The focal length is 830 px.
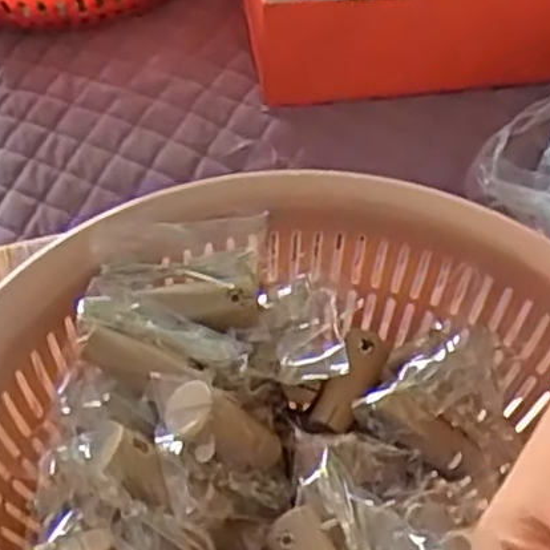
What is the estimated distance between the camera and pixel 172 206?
351 millimetres

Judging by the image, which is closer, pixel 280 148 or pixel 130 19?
pixel 280 148

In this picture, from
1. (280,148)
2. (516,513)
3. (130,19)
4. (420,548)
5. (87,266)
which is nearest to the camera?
(516,513)

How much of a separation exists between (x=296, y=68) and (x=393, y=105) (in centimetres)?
9.4

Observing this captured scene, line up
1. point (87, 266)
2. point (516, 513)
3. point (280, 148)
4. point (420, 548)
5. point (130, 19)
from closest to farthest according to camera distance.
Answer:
point (516, 513) < point (420, 548) < point (87, 266) < point (280, 148) < point (130, 19)

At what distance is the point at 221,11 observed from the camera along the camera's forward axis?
74.3cm

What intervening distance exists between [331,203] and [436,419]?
0.104 meters

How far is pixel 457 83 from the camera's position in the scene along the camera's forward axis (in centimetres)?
70.5

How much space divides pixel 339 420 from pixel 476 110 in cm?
44.1

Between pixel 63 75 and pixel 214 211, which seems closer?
pixel 214 211

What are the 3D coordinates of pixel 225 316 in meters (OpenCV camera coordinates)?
(-0.020, 0.017, 0.338)

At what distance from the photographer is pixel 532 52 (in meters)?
0.693

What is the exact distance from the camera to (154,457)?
0.297m

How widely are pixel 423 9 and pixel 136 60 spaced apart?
0.783 ft

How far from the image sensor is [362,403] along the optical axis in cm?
34.6

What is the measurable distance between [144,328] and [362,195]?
0.376ft

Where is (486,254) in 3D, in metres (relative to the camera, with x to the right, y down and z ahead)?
(0.093, -0.009, 0.362)

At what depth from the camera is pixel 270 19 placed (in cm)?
62.6

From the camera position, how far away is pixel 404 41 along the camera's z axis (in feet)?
2.161

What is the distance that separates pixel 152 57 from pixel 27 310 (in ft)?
1.413

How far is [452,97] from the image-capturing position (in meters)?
0.711

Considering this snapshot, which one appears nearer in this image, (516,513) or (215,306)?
(516,513)

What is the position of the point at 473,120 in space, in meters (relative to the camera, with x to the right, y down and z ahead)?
(0.169, -0.131, 0.706)
